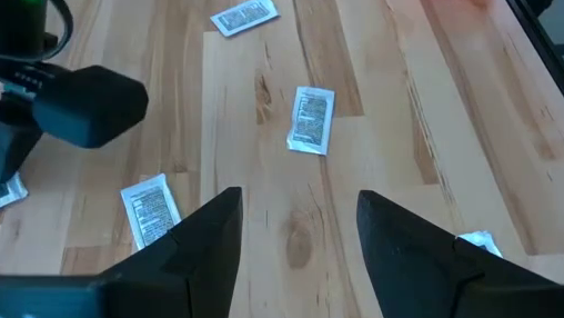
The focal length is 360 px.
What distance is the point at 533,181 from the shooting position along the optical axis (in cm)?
27.2

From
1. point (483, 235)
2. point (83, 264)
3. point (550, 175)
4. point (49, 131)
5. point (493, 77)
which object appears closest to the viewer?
point (49, 131)

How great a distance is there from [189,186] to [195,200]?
0.041ft

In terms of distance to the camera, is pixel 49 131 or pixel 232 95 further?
pixel 232 95

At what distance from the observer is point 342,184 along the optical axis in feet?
0.87

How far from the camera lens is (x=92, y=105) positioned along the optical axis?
7.37 inches

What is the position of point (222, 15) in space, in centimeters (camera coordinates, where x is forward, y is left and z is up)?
(34.0, 5.7, 13.9)

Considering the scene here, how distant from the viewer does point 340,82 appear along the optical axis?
0.31 meters

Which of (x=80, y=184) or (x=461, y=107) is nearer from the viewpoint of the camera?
(x=80, y=184)

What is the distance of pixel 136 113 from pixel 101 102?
31 millimetres

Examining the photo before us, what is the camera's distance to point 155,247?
0.07 metres

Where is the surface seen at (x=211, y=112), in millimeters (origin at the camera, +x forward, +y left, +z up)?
(288, 57, 37)

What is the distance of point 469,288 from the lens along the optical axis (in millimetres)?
60

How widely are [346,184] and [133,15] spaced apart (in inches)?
10.08

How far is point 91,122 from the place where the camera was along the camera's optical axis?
0.606 ft

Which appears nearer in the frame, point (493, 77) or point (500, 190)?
point (500, 190)

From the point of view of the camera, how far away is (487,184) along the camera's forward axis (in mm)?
270

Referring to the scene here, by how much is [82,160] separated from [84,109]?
3.66 inches

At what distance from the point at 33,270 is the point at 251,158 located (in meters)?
0.16

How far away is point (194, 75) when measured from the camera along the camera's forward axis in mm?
305

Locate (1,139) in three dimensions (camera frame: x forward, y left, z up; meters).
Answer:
(0.220, 0.177, 0.012)

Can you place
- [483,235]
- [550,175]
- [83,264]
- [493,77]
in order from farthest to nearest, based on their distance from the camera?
1. [493,77]
2. [550,175]
3. [483,235]
4. [83,264]

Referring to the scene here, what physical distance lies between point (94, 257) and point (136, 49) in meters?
0.18
